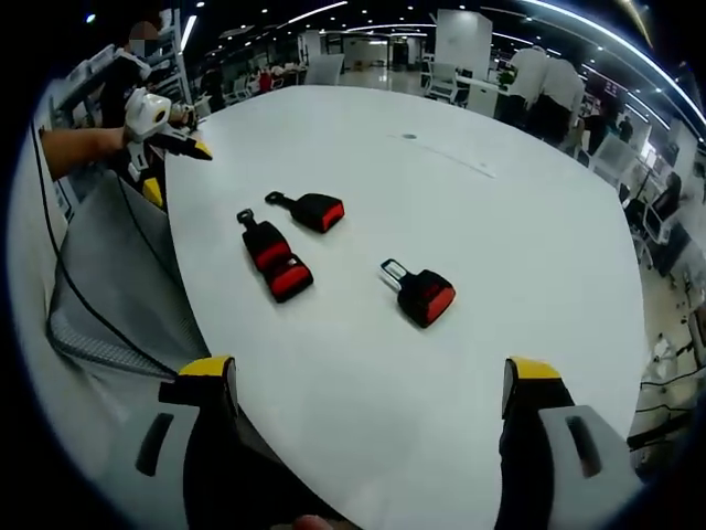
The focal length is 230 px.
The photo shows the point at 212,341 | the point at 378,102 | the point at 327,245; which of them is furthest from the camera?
the point at 378,102

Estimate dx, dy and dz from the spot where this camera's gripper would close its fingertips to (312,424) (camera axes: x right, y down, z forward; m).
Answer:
(-0.048, 0.086, 0.053)

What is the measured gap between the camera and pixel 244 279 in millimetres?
287

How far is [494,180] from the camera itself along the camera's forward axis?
18.64 inches

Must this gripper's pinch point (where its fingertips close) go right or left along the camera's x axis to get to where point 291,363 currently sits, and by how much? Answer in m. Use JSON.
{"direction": "left", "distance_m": 0.074}

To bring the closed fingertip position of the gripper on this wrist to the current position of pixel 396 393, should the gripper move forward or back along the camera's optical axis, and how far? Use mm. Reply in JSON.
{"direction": "forward", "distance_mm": 73}

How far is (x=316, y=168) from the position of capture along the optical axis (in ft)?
1.580

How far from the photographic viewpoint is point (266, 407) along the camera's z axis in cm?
18.6

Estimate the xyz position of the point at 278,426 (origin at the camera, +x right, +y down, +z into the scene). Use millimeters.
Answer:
(-77, 153, 174)

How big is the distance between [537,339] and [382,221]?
0.284m

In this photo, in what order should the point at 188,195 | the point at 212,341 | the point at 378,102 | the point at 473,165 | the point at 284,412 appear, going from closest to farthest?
1. the point at 284,412
2. the point at 212,341
3. the point at 188,195
4. the point at 473,165
5. the point at 378,102

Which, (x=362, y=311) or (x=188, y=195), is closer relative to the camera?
(x=362, y=311)

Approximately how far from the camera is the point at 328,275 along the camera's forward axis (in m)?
0.291

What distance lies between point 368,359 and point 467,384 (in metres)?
0.106

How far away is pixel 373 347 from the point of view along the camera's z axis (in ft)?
0.758

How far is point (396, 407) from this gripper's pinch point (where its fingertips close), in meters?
0.101

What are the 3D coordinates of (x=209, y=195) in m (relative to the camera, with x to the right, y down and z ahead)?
(-0.335, -0.154, 0.428)

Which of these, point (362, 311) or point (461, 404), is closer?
point (461, 404)

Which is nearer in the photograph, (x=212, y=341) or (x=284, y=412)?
(x=284, y=412)

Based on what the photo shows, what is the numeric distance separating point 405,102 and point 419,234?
2.822 ft

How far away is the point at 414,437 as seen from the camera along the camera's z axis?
0.168 metres

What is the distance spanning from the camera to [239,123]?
2.671ft

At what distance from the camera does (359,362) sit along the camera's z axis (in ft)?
0.723

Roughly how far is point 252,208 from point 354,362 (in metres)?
0.328

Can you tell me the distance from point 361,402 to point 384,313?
0.102 metres

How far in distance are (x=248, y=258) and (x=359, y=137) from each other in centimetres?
48.3

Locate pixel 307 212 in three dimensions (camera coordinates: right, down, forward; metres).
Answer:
(-0.077, -0.077, 0.333)
